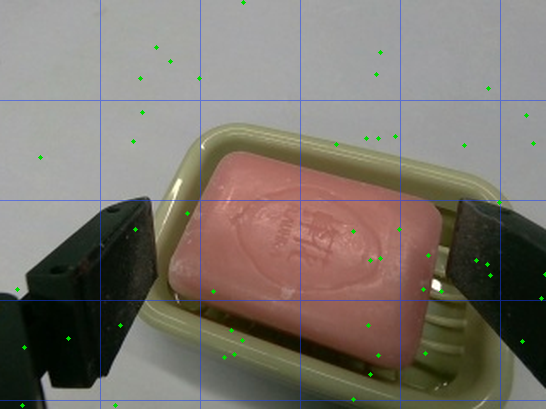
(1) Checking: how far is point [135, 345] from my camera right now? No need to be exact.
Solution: about 145 millimetres
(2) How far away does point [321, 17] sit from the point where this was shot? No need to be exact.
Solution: about 226 millimetres
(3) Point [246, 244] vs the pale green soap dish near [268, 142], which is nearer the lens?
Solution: point [246, 244]
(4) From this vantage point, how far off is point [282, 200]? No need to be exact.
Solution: about 119 millimetres
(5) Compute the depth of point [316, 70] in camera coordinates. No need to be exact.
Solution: about 207 millimetres
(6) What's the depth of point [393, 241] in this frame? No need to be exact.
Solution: about 111 millimetres
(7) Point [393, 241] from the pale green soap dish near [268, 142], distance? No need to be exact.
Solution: about 62 millimetres
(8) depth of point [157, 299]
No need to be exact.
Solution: about 120 millimetres
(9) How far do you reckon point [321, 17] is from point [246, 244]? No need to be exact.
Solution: about 174 millimetres
